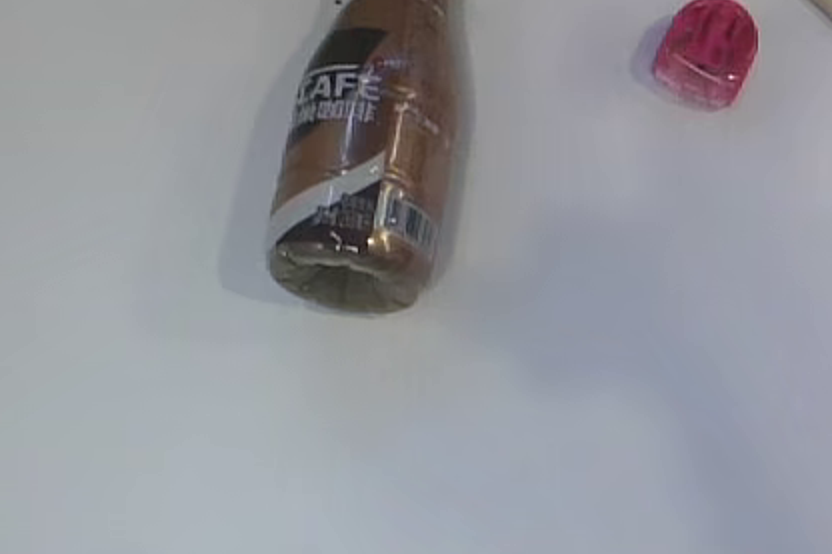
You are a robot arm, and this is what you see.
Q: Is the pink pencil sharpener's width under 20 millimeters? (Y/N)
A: N
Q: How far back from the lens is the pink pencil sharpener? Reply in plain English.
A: Looking through the camera, the pink pencil sharpener is about 392 millimeters away.
